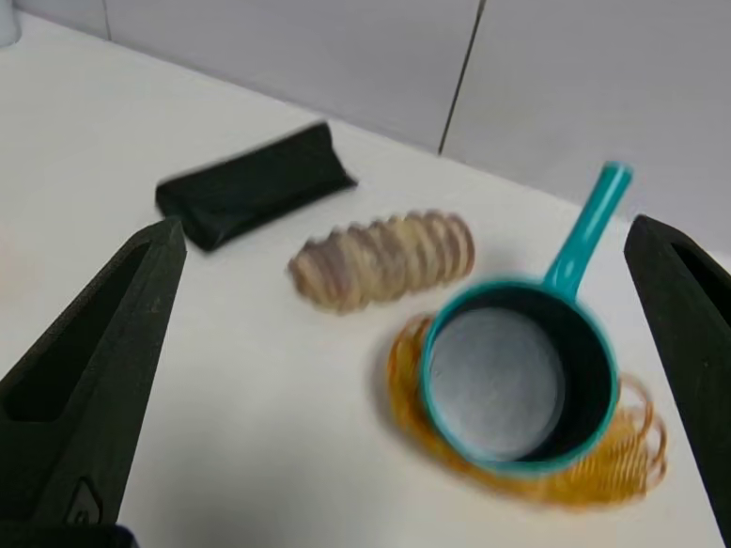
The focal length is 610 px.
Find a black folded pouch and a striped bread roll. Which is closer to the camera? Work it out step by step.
Black folded pouch: pixel (256, 183), depth ≈ 52.6 cm
Striped bread roll: pixel (382, 258), depth ≈ 47.1 cm
Compare the depths: 47.1 < 52.6
Closer: striped bread roll
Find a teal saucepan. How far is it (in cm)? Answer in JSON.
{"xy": [514, 386], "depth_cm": 39.0}
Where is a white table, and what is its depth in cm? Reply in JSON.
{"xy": [251, 446], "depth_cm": 40.0}
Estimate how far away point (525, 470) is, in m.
0.34
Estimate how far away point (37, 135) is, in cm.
58.2
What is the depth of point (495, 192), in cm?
60.4
